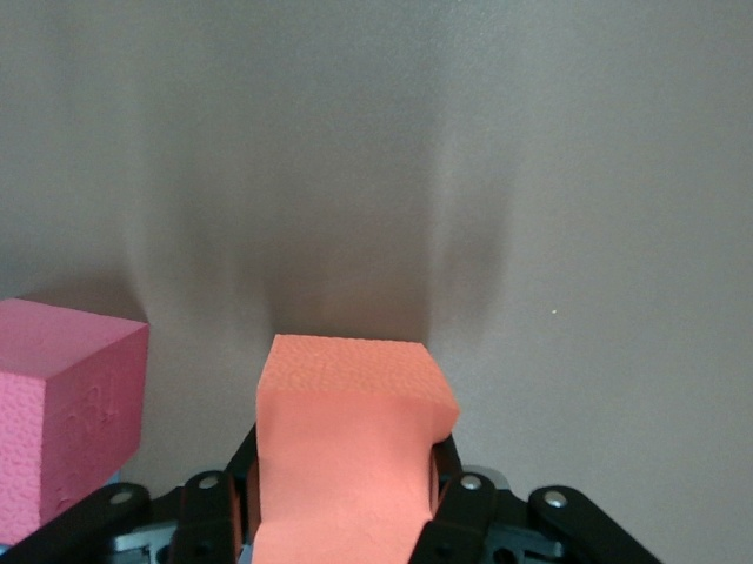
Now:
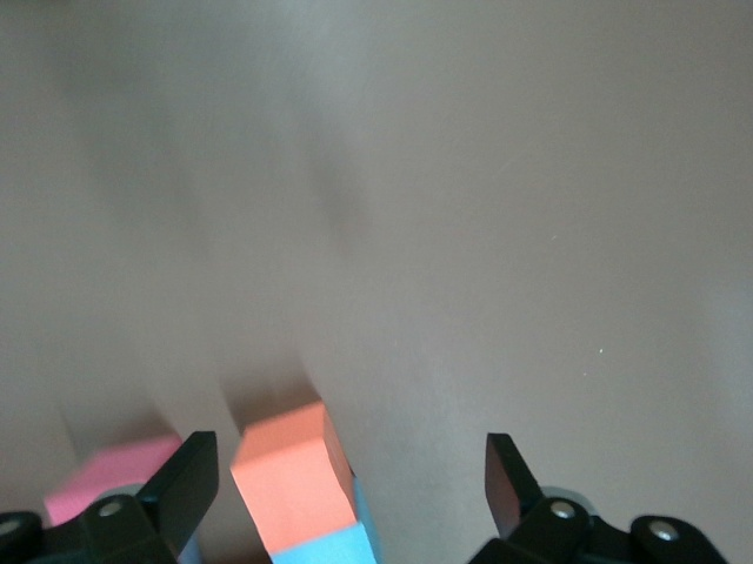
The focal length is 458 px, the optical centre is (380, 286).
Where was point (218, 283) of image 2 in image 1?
[301, 97]
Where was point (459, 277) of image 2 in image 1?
[706, 247]
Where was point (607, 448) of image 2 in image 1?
out of view
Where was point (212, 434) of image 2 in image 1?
on the gripper
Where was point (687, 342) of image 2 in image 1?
out of view
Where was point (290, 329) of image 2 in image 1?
[390, 223]
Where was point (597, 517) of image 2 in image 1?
on the gripper
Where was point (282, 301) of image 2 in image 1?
[397, 170]
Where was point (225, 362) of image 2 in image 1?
[263, 237]
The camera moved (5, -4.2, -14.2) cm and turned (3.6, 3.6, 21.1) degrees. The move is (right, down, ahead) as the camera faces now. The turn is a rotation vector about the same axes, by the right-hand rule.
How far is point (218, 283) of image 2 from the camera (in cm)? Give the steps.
Same point in image 1: (301, 97)
Lens distortion: small
Corrected for the turn = (301, 97) rotated by (-3.6, -3.6, -21.1) degrees = (216, 172)
Disparity in y = 172 − 283 = -111 px
Pixels from centre = 172 − 286 = -114 px
Depth = (focal length × move down − pixels from centre × move ahead) / disparity = (458 × (-4.2) − (-114) × (-14.2)) / (-111) = (-1923.6 − 1618.8) / (-111) = -3542.4 / (-111) = 31.9 cm
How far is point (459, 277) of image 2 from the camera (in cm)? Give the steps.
Same point in image 1: (706, 247)
Lens distortion: small
Corrected for the turn = (706, 247) rotated by (-3.6, -3.6, -21.1) degrees = (633, 172)
Disparity in x = 633 − 459 = 174 px
Pixels from centre = 633 − 380 = 253 px
Depth = (focal length × move right − pixels from centre × move ahead) / disparity = (458 × 5 − 253 × (-14.2)) / 174 = (2290 − (-3592.6)) / 174 = 5882.6 / 174 = 33.8 cm
